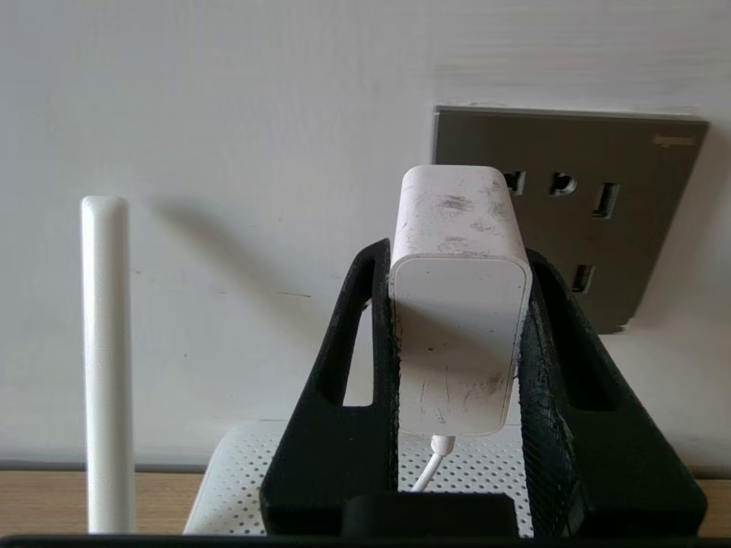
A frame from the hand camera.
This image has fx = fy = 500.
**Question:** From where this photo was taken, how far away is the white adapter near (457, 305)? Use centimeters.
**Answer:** 10.4 cm

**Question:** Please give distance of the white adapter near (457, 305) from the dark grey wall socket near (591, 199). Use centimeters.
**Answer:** 9.2 cm

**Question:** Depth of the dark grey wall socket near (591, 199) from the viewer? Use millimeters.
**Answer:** 166 mm

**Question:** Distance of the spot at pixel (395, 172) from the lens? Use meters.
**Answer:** 0.173 m

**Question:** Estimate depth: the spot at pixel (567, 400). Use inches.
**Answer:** 3.1 in

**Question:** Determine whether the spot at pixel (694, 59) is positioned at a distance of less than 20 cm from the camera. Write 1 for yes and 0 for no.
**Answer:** 1

